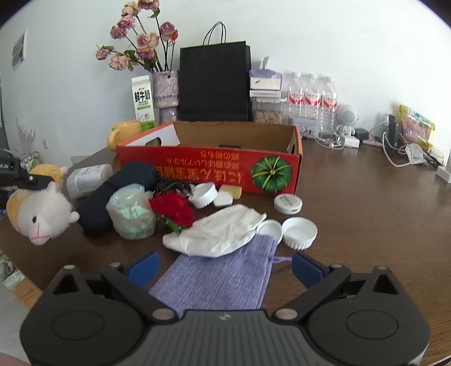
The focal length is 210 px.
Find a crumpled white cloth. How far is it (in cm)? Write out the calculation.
Pixel: (217, 233)
Edges: (179, 252), (265, 213)
Span in the image = sqrt((265 - 179)^2 + (252 - 213)^2) = 94 px
Actual span: about 10.9 cm
Distance = focal length * actual span / span in the image = 210 * 10.9 / 94 = 24.4 cm
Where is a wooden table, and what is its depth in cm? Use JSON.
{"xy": [366, 203], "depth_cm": 29.8}
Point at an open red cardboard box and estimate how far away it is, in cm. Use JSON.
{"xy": [208, 171], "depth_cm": 32.5}
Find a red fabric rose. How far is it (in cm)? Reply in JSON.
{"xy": [175, 208], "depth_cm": 21.4}
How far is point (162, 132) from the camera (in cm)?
49.0
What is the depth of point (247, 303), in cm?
16.3
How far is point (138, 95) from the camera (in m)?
0.660
